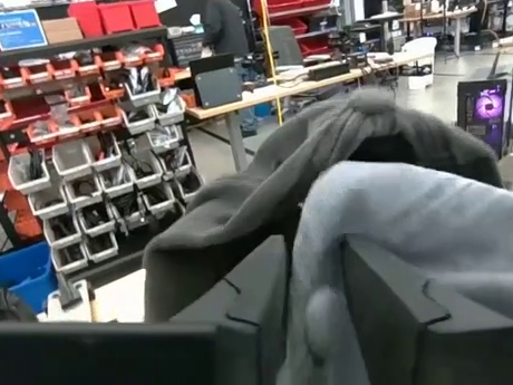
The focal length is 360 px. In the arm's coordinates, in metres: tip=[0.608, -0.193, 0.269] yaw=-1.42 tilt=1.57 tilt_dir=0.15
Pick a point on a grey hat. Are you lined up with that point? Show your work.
Grey hat: pixel (420, 222)
Going straight down, the gripper lands at: (311, 247)
Error right in the image ≈ 0.029 m
Error up in the image ≈ -0.009 m (as if seen from straight overhead; perspective puts the point's pixel above the landing spot)
Image right, in the arm's axes = (cos(yaw), sin(yaw)) = (cos(-1.42), sin(-1.42)) = (0.150, -0.989)
Image up, in the arm's axes = (-sin(yaw), cos(yaw)) = (0.989, 0.150)
Move = error right · image right + error up · image up = 0.029 · (0.150, -0.989) + (-0.009) · (0.989, 0.150) = (-0.005, -0.030) m
New position = tip + move = (0.608, -0.193) + (-0.005, -0.030) = (0.603, -0.223) m
Length of the move = √((-0.005)² + (-0.030)²) = 0.030 m
Lined up (within 0.02 m)? 0.030 ≥ 0.02, so no
